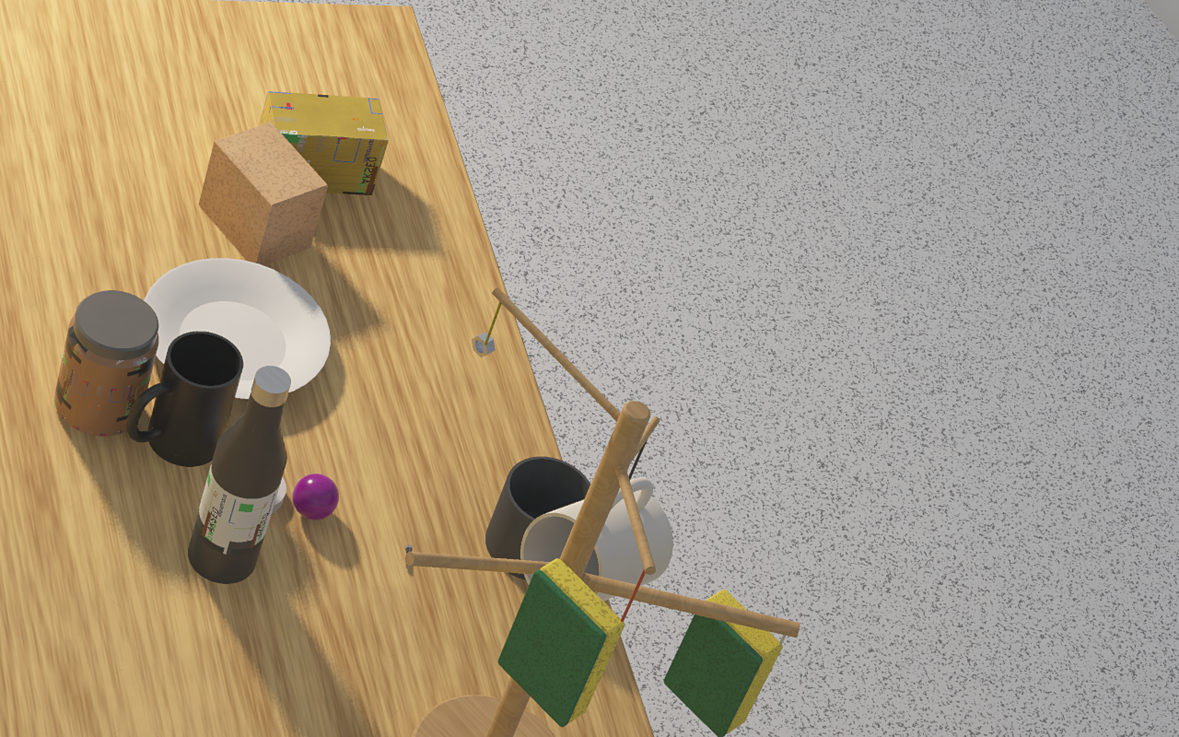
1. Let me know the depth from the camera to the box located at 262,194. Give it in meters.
2.71 metres from the camera.
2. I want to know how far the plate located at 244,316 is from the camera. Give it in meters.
The camera is 2.71 metres from the plate located at 244,316.
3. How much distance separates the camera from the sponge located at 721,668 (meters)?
Somewhere near 2.29 metres.
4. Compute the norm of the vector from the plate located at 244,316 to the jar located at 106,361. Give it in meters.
About 0.24 metres, straight-line.
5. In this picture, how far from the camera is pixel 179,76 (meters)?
Estimated at 2.92 metres.
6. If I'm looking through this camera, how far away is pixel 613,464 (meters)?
Maybe 2.15 metres.
